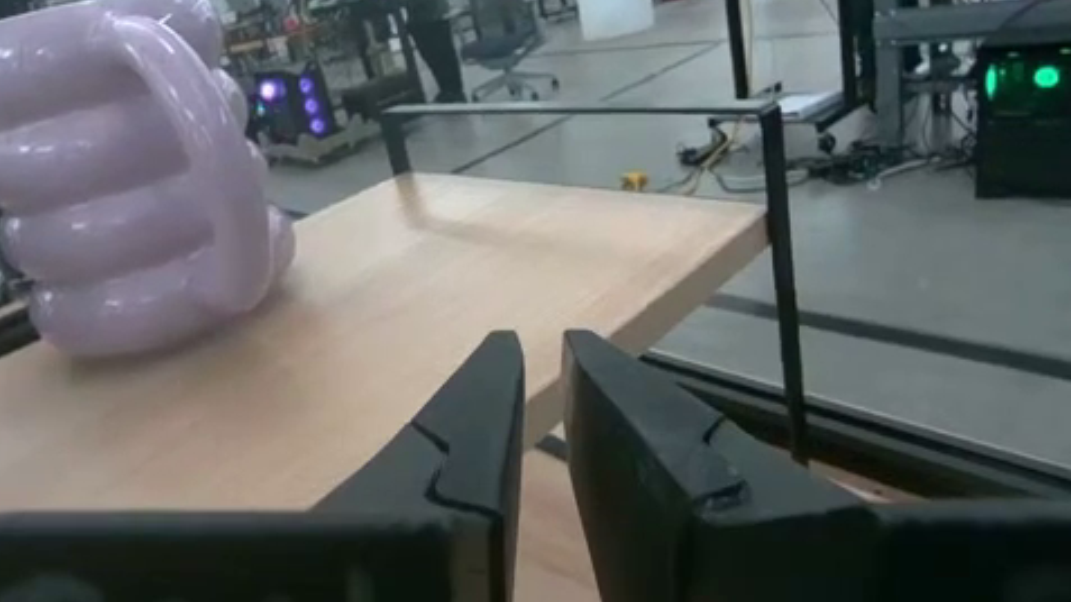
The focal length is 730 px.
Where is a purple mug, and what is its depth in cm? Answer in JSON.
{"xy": [108, 160], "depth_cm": 20.7}
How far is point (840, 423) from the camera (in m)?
0.337
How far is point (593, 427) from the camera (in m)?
0.090
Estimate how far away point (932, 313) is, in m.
1.719
